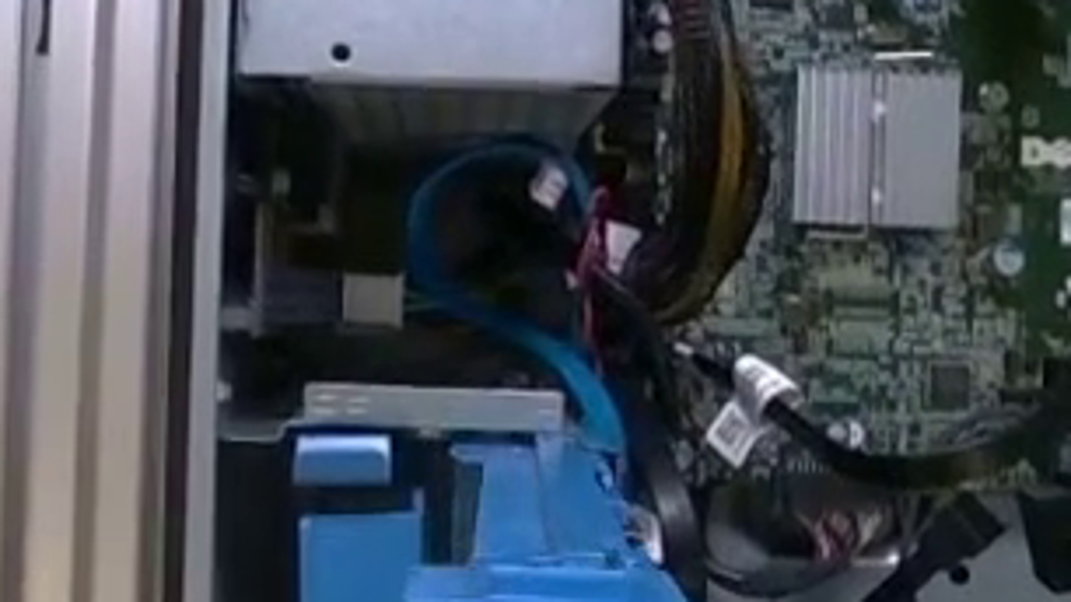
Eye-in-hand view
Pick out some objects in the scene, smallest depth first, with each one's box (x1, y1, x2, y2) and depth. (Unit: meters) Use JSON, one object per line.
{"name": "blue cable", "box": [406, 140, 626, 455], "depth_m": 0.279}
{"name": "black cable", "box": [584, 266, 686, 434], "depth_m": 0.291}
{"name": "black cable", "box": [707, 556, 850, 602], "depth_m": 0.368}

